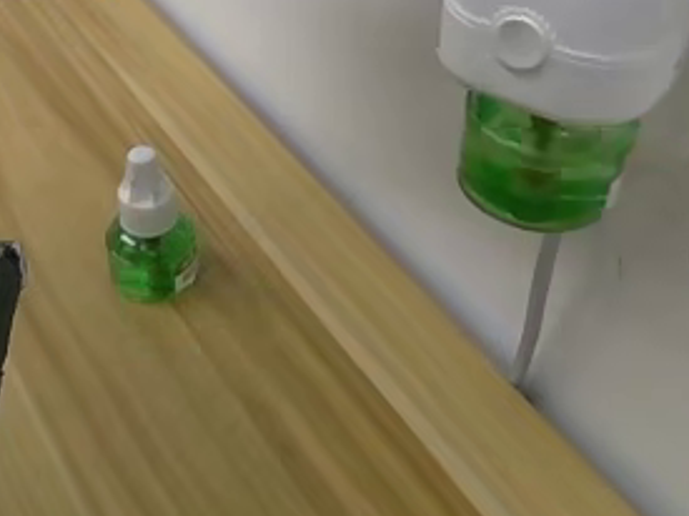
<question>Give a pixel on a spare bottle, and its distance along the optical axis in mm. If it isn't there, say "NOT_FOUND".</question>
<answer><149, 239>, 442 mm</answer>
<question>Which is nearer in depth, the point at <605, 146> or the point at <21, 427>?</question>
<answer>Should be the point at <605, 146>.</answer>
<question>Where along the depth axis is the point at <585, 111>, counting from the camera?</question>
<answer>It's roughly 232 mm from the lens.</answer>
